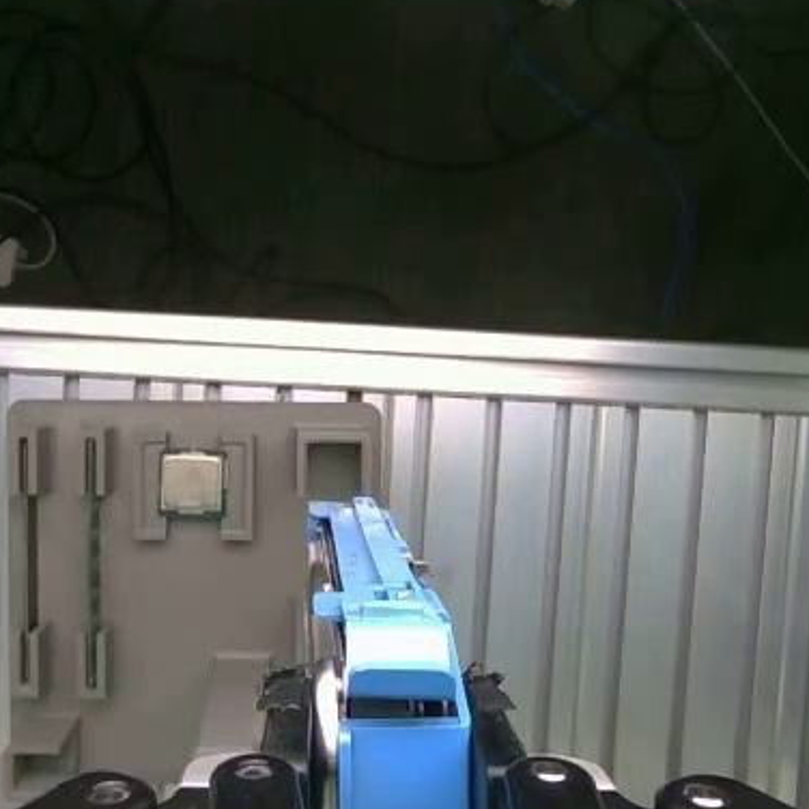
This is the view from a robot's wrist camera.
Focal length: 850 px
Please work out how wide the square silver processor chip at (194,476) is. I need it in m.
Somewhere near 0.034 metres.
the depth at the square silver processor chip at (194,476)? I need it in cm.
Around 45.9 centimetres.
